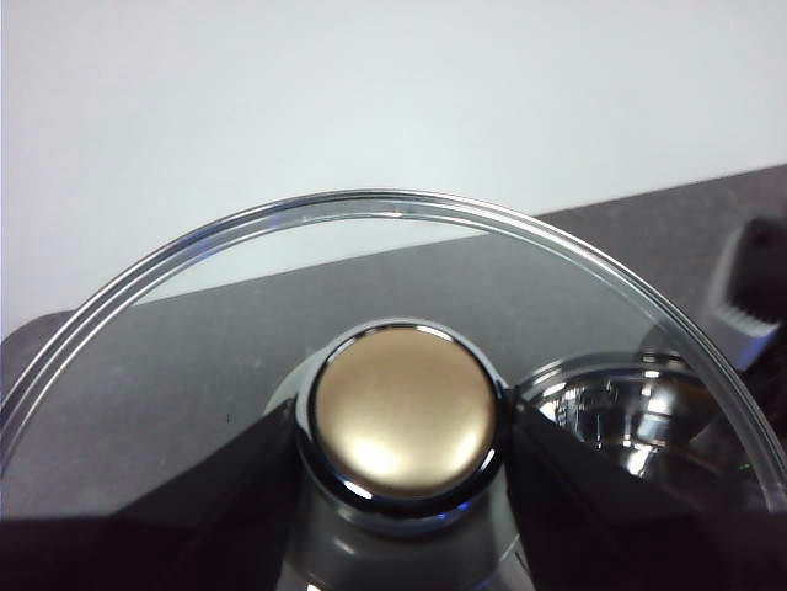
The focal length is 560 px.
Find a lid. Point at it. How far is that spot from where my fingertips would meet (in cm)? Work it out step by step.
Where the fingertips would meet: pixel (402, 409), depth ≈ 13.3 cm
Lid: pixel (389, 388), depth ≈ 10.5 cm
Forward = object depth - fingertip depth = 10.5 - 13.3 = -2.8 cm
Right of the fingertips ≈ -0.2 cm
Down from the fingertips ≈ -0.9 cm
Distance = sqrt(forward^2 + right^2 + down^2) = sqrt((-2.8)^2 + (-0.2)^2 + (-0.9)^2) = 2.9 cm
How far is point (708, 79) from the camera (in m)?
0.82
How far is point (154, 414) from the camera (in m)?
0.65
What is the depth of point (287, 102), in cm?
73.2
